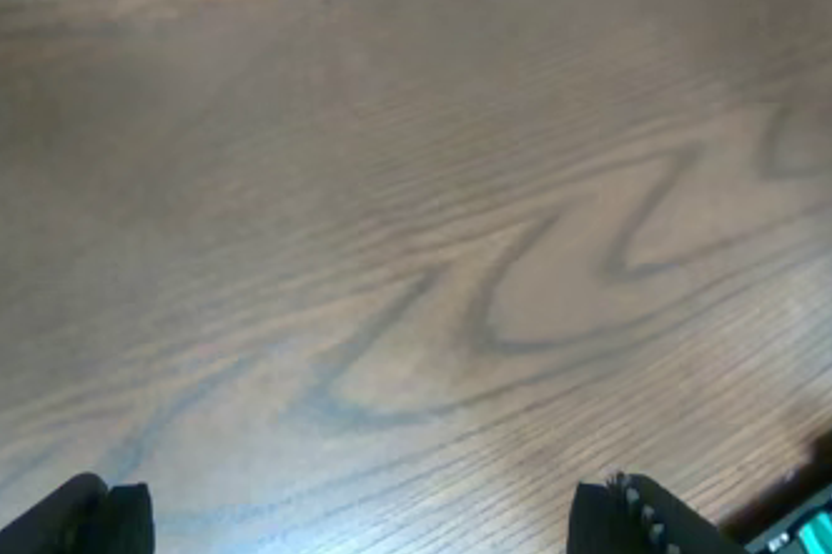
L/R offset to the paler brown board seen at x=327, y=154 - 0.021 meters to the left.
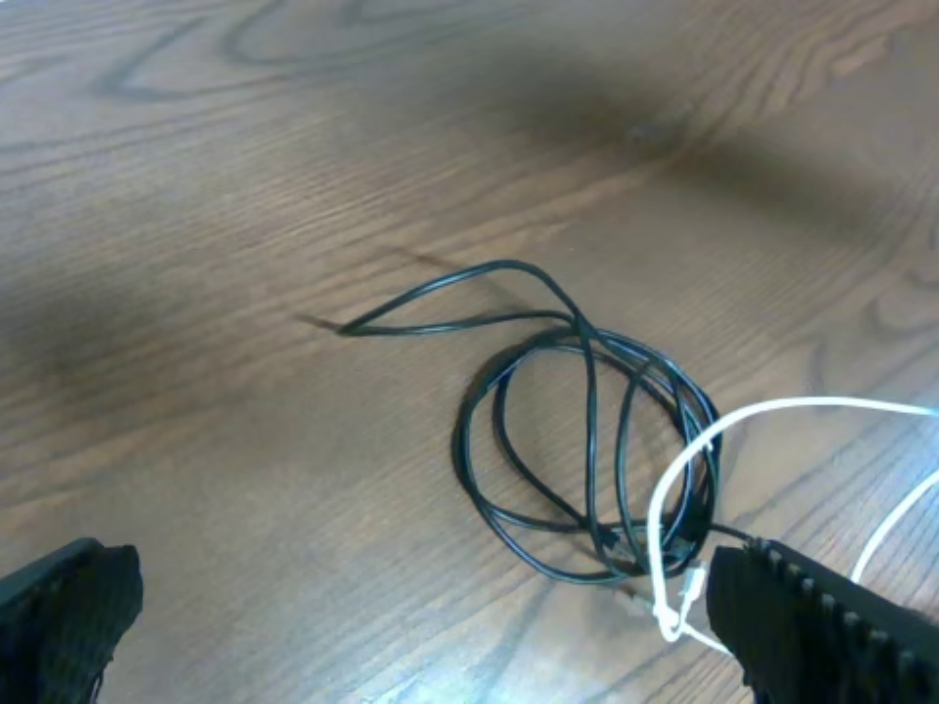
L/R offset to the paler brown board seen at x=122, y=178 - 0.202 meters to the left.
